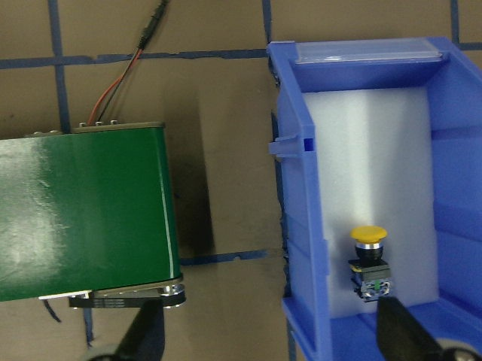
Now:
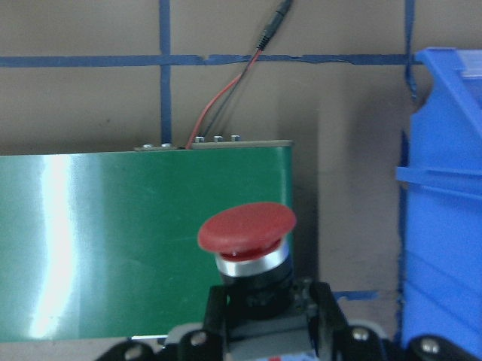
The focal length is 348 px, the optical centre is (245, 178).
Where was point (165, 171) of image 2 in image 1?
[52, 154]
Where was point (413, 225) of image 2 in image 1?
[284, 190]
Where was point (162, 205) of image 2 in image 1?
[52, 184]
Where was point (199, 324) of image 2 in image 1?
on the gripper
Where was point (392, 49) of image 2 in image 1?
[256, 44]
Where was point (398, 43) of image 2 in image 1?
[260, 40]
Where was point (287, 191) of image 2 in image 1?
[161, 164]
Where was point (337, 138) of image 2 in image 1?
[216, 122]
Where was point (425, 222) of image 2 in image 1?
[288, 186]
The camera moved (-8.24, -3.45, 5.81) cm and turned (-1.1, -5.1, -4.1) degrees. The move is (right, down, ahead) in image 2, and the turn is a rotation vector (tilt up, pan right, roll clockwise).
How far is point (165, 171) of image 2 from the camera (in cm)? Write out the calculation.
Match in image 1: (52, 154)
Lens distortion: small
Without the rotation = (52, 154) rotated by (1.1, 5.1, 4.1) degrees = (93, 136)
Parallax in x = 93 − 165 = -72 px
Pixels from centre = 93 − 245 = -152 px
Depth = (focal length × move right − pixels from centre × move ahead) ÷ parallax = (348 × (-8.24) − (-152) × 5.81) ÷ (-72) = (-2867.52 − (-883.12)) ÷ (-72) = -1984.4 ÷ (-72) = 27.6 cm
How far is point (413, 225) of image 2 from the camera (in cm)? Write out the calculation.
Match in image 1: (284, 190)
Lens distortion: small
Without the rotation = (284, 190) rotated by (1.1, 5.1, 4.1) degrees = (315, 187)
Parallax in x = 315 − 413 = -98 px
Pixels from centre = 315 − 245 = 70 px
Depth = (focal length × move right − pixels from centre × move ahead) ÷ parallax = (348 × (-8.24) − 70 × 5.81) ÷ (-98) = (-2867.52 − 406.7) ÷ (-98) = -3274.22 ÷ (-98) = 33.4 cm
